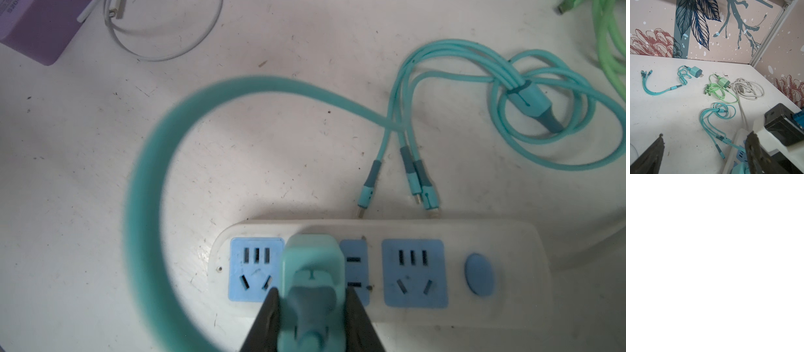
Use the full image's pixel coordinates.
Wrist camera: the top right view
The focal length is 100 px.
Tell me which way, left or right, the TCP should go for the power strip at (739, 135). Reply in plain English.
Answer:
Right, that's it.
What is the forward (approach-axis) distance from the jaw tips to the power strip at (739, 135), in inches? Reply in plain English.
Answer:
5.5 inches ahead.
